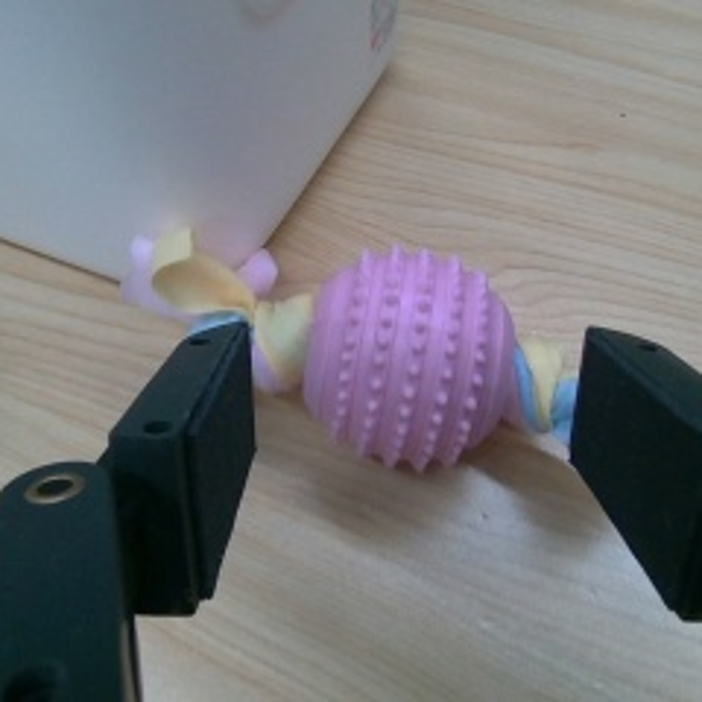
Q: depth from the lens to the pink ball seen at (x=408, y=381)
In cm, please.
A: 14.9 cm
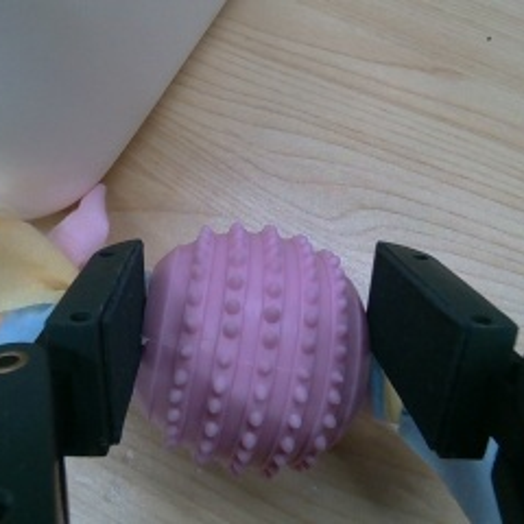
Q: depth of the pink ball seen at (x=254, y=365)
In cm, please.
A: 9.1 cm
